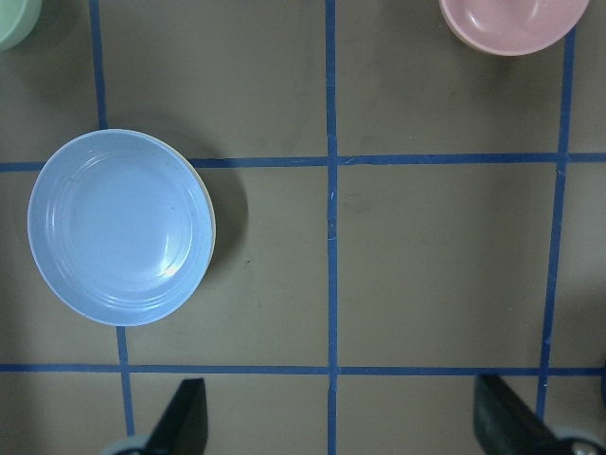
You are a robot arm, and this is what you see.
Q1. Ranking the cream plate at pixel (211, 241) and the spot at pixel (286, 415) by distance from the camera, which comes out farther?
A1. The spot at pixel (286, 415).

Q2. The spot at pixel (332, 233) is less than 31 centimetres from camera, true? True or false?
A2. False.

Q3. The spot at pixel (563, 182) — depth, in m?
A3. 0.456 metres.

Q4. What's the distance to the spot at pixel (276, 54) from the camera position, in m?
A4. 0.451 metres.

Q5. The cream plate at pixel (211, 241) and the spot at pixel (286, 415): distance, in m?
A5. 0.232 metres.

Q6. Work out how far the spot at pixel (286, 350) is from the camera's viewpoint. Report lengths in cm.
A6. 50.5 centimetres.

